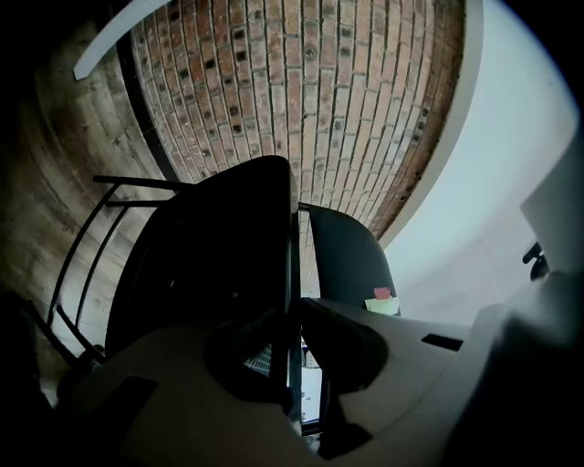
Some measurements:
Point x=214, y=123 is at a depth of 0.43 m.
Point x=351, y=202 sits 0.77 m from the camera.
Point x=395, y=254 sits 1.01 m from the camera.
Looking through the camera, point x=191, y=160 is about 0.55 m away.
